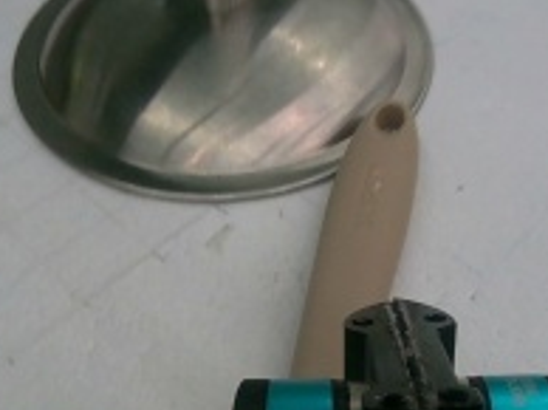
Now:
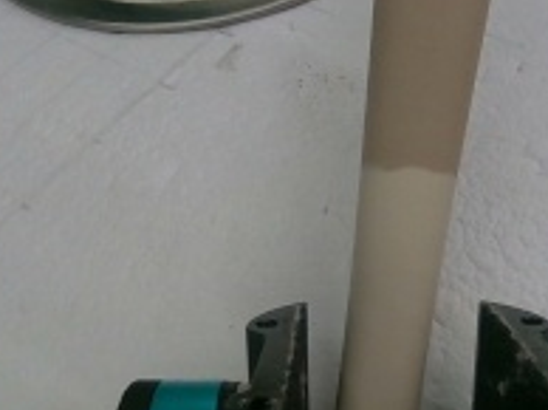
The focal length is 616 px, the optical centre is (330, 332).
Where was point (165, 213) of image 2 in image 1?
[132, 392]
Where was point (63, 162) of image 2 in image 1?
[53, 321]
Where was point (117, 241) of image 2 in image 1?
out of view
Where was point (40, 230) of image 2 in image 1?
[21, 389]
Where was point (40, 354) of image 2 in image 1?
out of view
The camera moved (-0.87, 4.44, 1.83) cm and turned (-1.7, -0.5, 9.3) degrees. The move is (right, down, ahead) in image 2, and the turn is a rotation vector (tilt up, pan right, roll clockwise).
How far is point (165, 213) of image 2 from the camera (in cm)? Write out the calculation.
In image 1: (132, 392)
Lens distortion: small
Corrected for the turn = (132, 392) rotated by (1.7, 0.5, -9.3) degrees = (149, 404)
Disparity in y = 404 - 213 = 191 px
Pixels from centre = 404 - 332 = 72 px
Depth = (focal length · move down - pixels from centre · move ahead) / disparity = (616 · 4.44 - 72 · 1.83) / 191 = (2735.04 - 131.76) / 191 = 2603.28 / 191 = 13.6 cm
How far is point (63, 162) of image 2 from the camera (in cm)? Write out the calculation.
In image 1: (53, 321)
Lens distortion: small
Corrected for the turn = (53, 321) rotated by (1.7, 0.5, -9.3) degrees = (60, 347)
Disparity in y = 347 - 162 = 185 px
Pixels from centre = 347 - 332 = 15 px
Depth = (focal length · move down - pixels from centre · move ahead) / disparity = (616 · 4.44 - 15 · 1.83) / 185 = (2735.04 - 27.45) / 185 = 2707.59 / 185 = 14.6 cm
